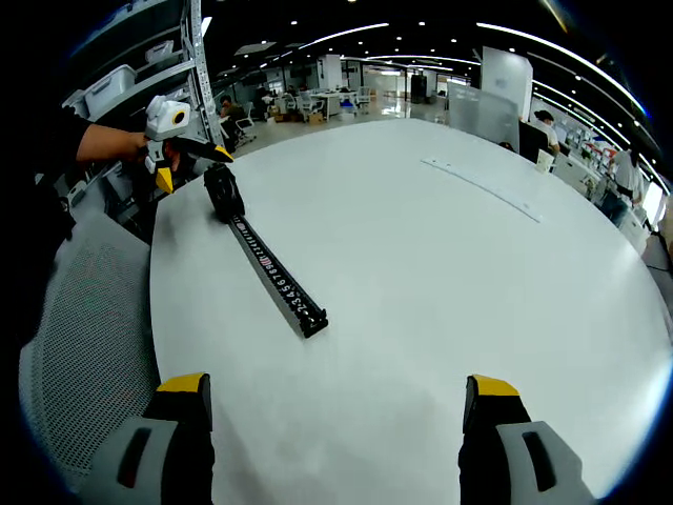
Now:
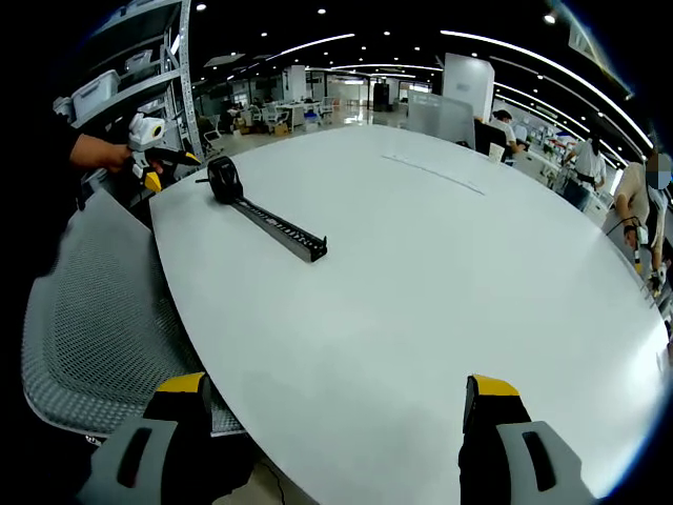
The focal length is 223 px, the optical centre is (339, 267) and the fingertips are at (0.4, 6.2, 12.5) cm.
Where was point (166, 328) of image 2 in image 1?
[147, 370]
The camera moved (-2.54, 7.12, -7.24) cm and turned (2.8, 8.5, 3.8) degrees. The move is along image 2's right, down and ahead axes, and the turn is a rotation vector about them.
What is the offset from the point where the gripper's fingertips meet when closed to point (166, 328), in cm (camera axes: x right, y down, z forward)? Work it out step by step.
Match in image 1: (147, 370)
Lens distortion: too large to triangulate
Depth by eye ≈ 19.8 cm
Right of the camera ≈ -20.5 cm
Down from the camera ≈ 7.3 cm
From the fingertips = (right, down, depth) − fingertips = (-20.5, 7.3, 19.8) − (0.4, 6.2, 12.5) = (-20.9, 1.1, 7.3) cm
Between the fingers? no
